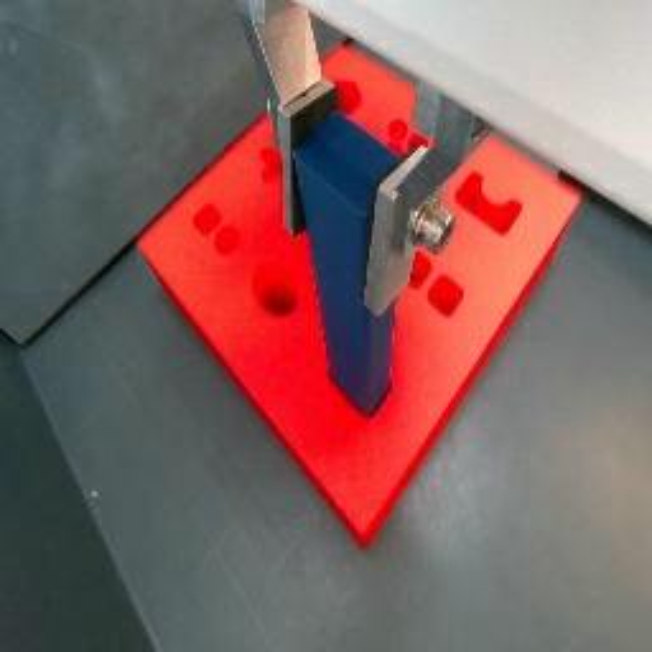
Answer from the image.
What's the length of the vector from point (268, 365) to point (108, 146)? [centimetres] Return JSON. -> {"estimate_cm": 22.4}
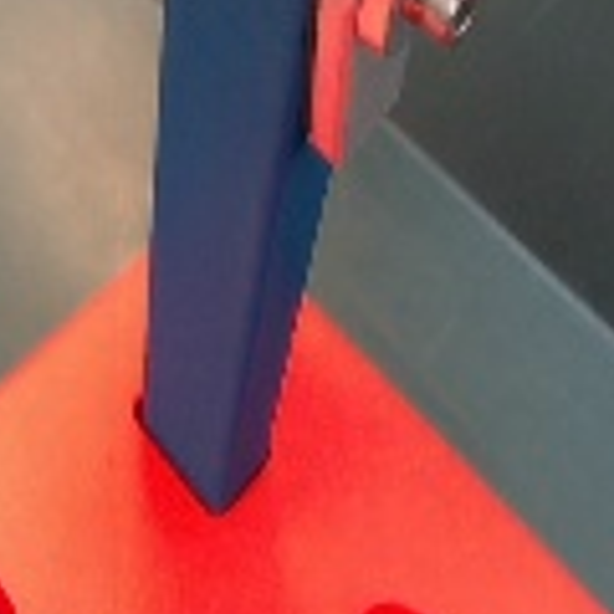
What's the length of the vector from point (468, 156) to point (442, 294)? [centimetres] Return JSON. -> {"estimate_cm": 5.2}
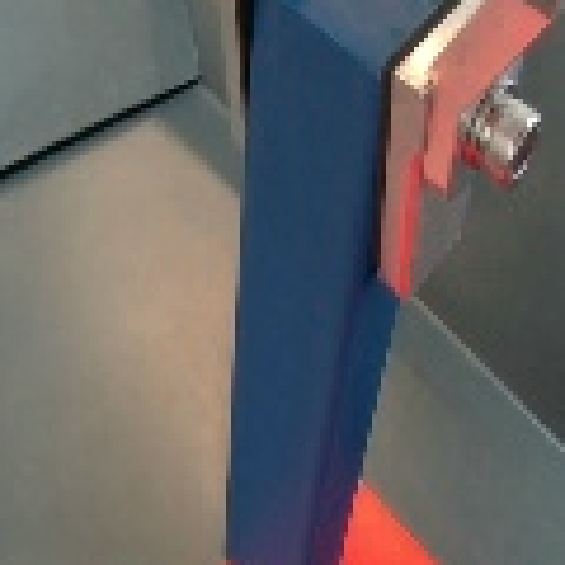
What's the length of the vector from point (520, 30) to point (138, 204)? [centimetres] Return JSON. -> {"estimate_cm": 33.6}
